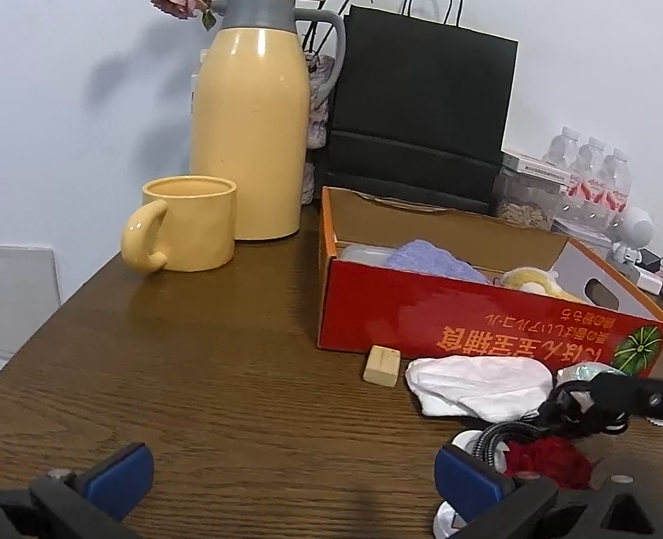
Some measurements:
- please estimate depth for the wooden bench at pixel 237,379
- About 11 inches
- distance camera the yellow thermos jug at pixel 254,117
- About 18 inches
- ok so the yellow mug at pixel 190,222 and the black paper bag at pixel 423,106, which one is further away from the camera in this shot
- The black paper bag
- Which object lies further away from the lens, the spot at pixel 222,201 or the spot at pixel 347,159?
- The spot at pixel 347,159
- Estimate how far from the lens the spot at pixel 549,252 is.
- About 21 inches
